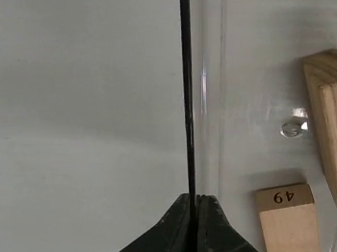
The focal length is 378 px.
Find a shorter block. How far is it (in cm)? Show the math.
Position in the image: (290, 225)
Edges: (262, 232), (317, 222)
Size in pixels = √((317 - 262)² + (232 - 222)²) = 56 px
True size ≈ 2.5 cm
Distance = focal length × true size / size in pixels = 378 × 2.5 / 56 = 16.9 cm
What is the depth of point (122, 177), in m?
0.18
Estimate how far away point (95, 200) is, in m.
0.19
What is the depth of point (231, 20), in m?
0.14
